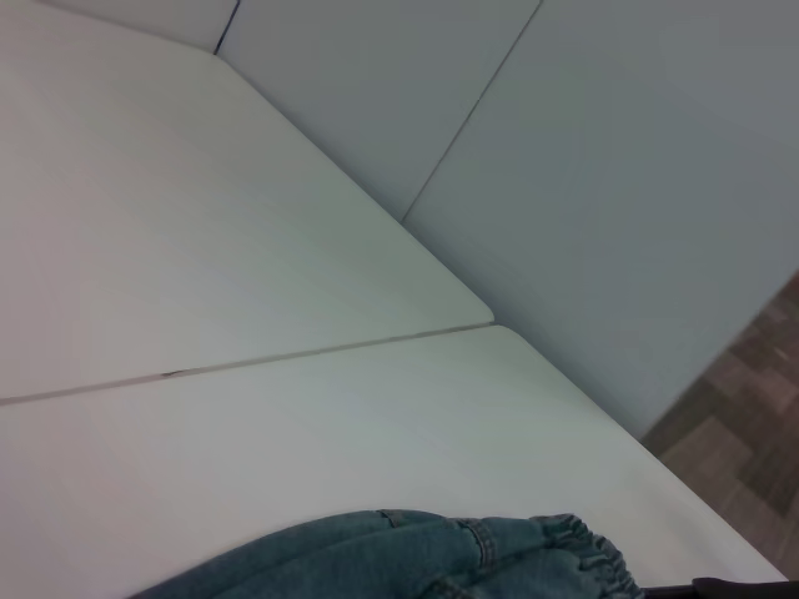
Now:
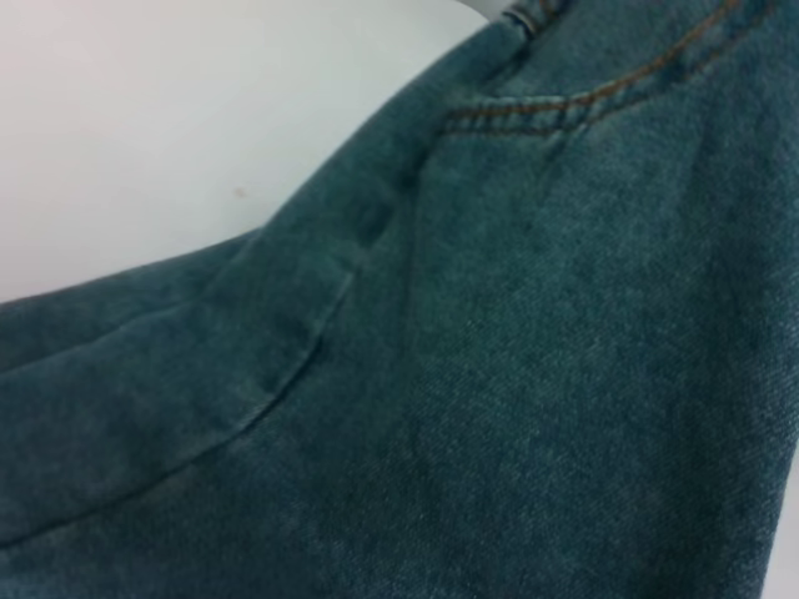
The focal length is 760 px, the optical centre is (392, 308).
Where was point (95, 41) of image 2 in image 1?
[305, 410]
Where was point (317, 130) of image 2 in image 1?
[434, 454]
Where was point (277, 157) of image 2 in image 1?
[415, 480]
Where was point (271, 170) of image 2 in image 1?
[413, 490]
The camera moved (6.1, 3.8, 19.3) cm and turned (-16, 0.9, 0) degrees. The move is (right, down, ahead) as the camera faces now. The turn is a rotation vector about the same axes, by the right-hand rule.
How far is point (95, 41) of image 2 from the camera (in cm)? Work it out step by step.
Same point in image 1: (305, 410)
Lens distortion: small
Without the rotation = (305, 410) rotated by (16, -0.9, 0) degrees = (293, 196)
Disparity in x = 293 - 95 = 198 px
Pixels from centre = 293 - 392 = -99 px
Depth = (focal length * move right - pixels from centre * move ahead) / disparity = (760 * 6.1 - (-99) * 19.3) / 198 = (4636 - (-1910.7)) / 198 = 6546.7 / 198 = 33.1 cm
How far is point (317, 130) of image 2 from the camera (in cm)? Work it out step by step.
Same point in image 1: (434, 454)
Lens distortion: small
Without the rotation = (434, 454) rotated by (16, -0.9, 0) degrees = (421, 240)
Disparity in y = 240 - 130 = 110 px
Pixels from centre = 240 - 308 = -68 px
Depth = (focal length * move down - pixels from centre * move ahead) / disparity = (760 * 3.8 - (-68) * 19.3) / 110 = (2888 - (-1312.4)) / 110 = 4200.4 / 110 = 38.2 cm
